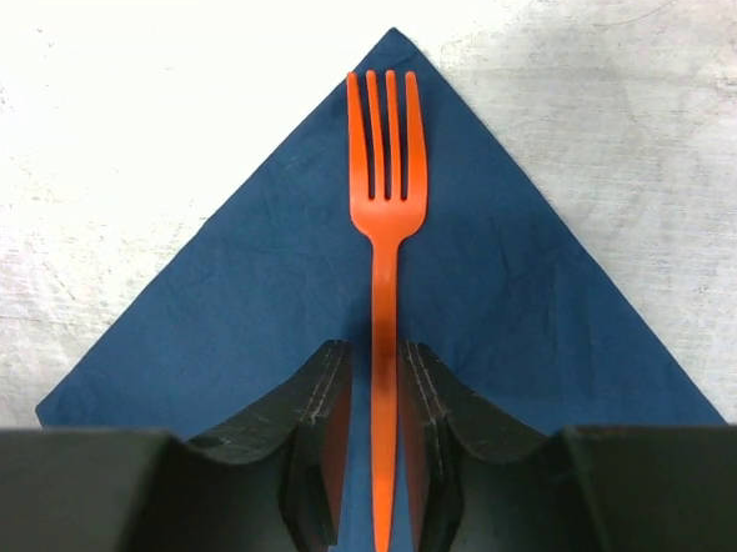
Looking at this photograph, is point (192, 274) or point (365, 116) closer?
point (365, 116)

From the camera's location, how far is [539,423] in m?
0.163

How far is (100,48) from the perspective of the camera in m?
0.148

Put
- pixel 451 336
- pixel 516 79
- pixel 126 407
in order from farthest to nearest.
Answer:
pixel 126 407
pixel 451 336
pixel 516 79

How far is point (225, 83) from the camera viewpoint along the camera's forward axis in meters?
0.145

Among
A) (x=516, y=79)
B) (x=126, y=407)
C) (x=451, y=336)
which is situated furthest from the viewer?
(x=126, y=407)

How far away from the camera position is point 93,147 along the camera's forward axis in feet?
0.519

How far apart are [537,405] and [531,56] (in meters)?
0.106

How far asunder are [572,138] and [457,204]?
3.6cm

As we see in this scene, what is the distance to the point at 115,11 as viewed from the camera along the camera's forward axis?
0.471ft

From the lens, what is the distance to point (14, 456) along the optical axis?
0.032 m

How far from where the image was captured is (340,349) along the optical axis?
135 mm

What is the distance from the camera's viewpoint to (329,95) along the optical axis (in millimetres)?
140

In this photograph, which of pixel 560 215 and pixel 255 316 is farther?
pixel 255 316

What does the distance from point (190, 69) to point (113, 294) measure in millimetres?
83

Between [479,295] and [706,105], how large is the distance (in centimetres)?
7.9

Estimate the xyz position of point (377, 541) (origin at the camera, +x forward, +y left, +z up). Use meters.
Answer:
(0.186, -0.004, -0.102)

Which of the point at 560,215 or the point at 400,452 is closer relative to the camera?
the point at 560,215

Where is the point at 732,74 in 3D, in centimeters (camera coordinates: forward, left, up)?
(12.4, -9.3, 5.2)

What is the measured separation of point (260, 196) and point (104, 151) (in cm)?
5.4

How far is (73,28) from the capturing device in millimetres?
147

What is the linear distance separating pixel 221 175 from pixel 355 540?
0.146 metres

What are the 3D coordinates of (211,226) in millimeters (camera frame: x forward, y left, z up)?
(159, 50, 16)
